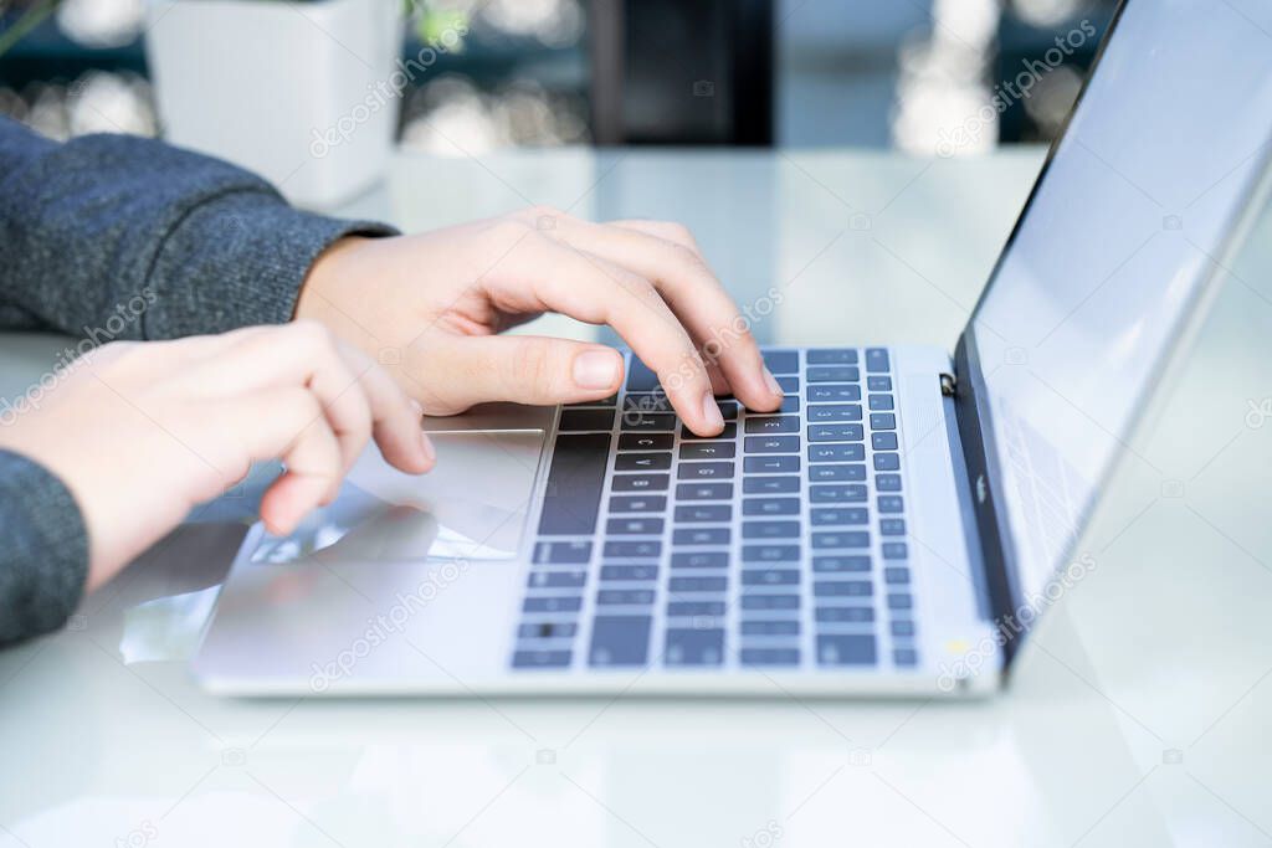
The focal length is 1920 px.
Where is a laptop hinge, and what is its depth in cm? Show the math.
Position in the image: (983, 491)
Opposite edges: (959, 338), (1010, 658)
Size in the image = √((1010 − 959)² + (658 − 338)²) = 324 px
True size ≈ 10.1 cm
Distance from the camera = focal length × true size ÷ size in the image = 1920 × 10.1 ÷ 324 = 59.9 cm
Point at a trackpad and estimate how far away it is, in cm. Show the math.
Position in the image: (425, 507)
Opposite edges: (252, 554), (534, 473)
Size in the image = √((534 − 252)² + (554 − 473)²) = 293 px
True size ≈ 9.4 cm
Distance from the camera = focal length × true size ÷ size in the image = 1920 × 9.4 ÷ 293 = 61.6 cm
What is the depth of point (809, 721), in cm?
53.0
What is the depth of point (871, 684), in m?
0.525
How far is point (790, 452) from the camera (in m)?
0.639
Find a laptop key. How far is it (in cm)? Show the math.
Position in the image: (575, 484)
Opposite edges: (562, 534), (588, 433)
Size in the image = √((588 − 562)² + (534 − 433)²) = 104 px
True size ≈ 3.4 cm
Distance from the camera = focal length × true size ÷ size in the image = 1920 × 3.4 ÷ 104 = 62.8 cm
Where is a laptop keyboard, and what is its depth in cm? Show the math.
Position in the image: (726, 530)
Opposite edges: (527, 580), (901, 484)
Size in the image = √((901 − 527)² + (580 − 484)²) = 386 px
True size ≈ 11.8 cm
Distance from the camera = focal length × true size ÷ size in the image = 1920 × 11.8 ÷ 386 = 58.7 cm
